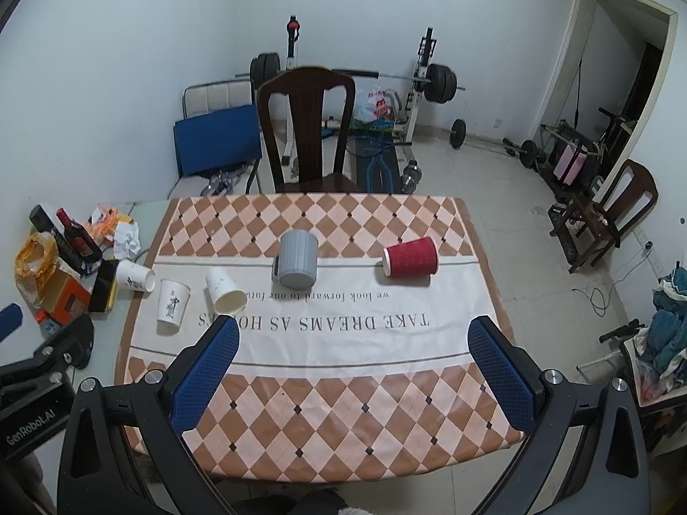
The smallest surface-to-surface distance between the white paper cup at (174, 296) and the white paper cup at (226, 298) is 50 mm.
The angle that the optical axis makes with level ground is 54°.
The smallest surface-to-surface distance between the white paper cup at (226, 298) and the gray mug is 65 mm.
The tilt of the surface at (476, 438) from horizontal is 0°.
